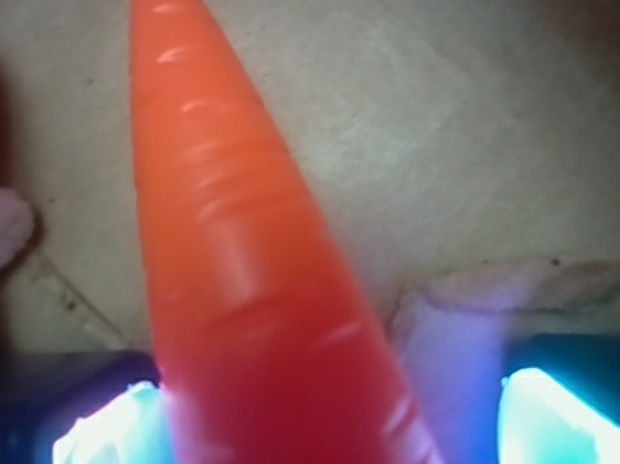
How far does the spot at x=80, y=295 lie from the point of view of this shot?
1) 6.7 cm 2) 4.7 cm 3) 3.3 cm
1
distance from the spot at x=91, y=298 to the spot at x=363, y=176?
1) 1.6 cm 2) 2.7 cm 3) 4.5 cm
3
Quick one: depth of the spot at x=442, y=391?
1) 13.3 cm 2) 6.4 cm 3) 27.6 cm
2
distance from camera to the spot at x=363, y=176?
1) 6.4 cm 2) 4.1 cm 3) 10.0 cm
1
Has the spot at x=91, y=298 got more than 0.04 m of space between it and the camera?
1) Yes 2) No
1
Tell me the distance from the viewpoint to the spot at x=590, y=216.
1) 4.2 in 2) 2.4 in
2
